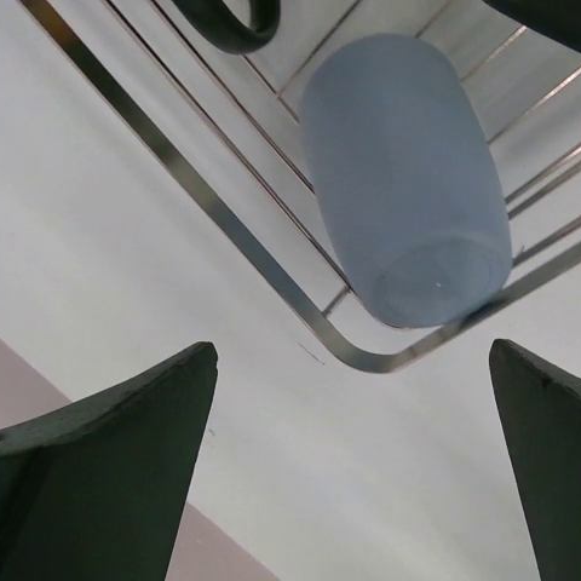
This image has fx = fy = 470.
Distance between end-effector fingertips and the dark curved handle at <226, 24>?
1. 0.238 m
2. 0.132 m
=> 2
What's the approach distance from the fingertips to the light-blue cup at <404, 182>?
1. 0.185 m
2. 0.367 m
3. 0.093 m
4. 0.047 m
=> 4
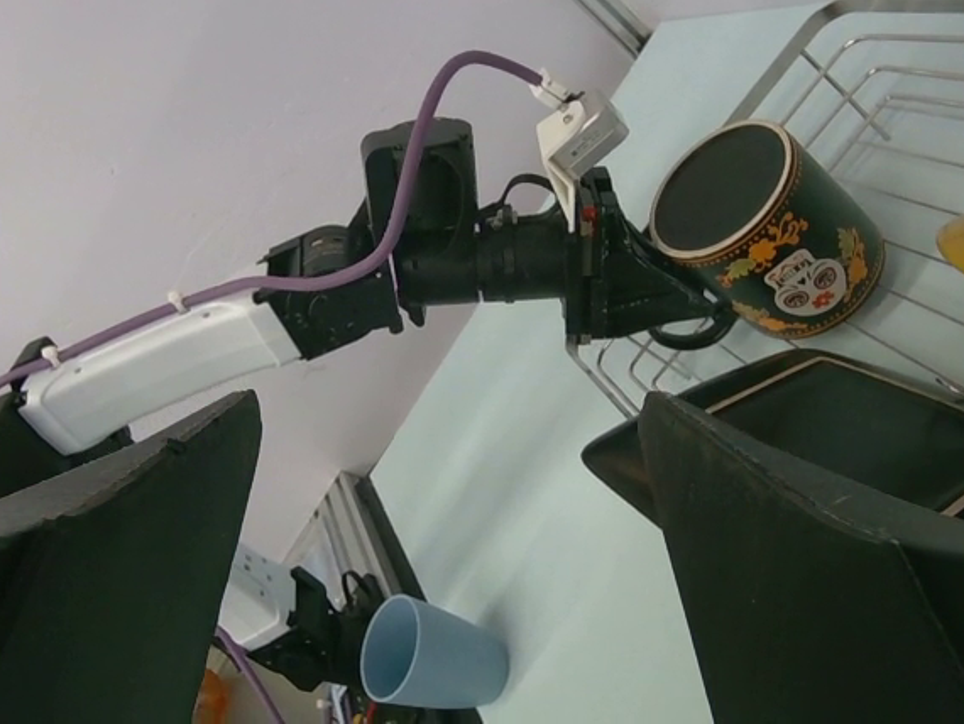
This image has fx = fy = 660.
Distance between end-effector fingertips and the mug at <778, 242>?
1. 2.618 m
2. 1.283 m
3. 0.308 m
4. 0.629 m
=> 3
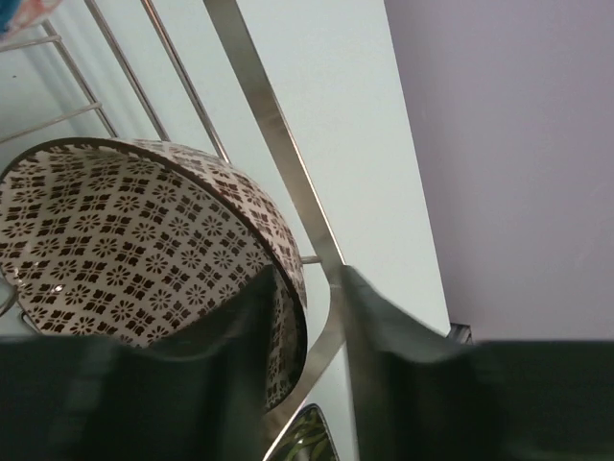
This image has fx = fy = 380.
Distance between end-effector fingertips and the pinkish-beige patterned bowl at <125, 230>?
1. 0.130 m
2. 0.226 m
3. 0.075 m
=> 3
